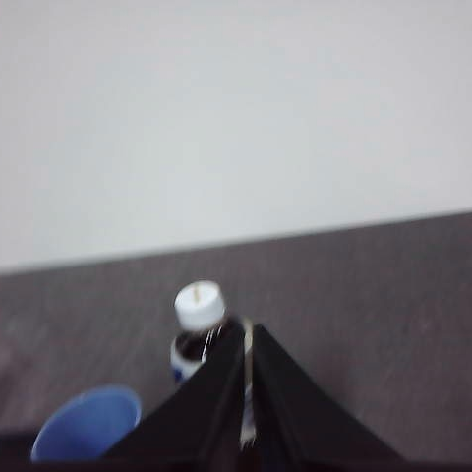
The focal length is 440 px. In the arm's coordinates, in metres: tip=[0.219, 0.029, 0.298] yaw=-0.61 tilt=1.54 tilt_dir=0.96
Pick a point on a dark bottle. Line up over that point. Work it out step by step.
Dark bottle: pixel (196, 329)
Spot straight below the gripper: below the image
Offset right in the image ≈ -0.051 m
Offset up in the image ≈ 0.129 m
Image right, in the arm's axes = (cos(yaw), sin(yaw)) = (cos(-0.61), sin(-0.61)) = (0.820, -0.573)
Image up, in the arm's axes = (-sin(yaw), cos(yaw)) = (0.573, 0.820)
Move = offset right * image right + offset up * image up = -0.051 * (0.820, -0.573) + 0.129 * (0.573, 0.820) = (0.032, 0.135) m
Target = tip + move = (0.219, 0.029) + (0.032, 0.135) = (0.251, 0.164) m
Length of the move = sqrt(0.032^2 + 0.135^2) = 0.139 m
Lined up to begin with (within 0.02 m)? 0.139 >= 0.02, so no
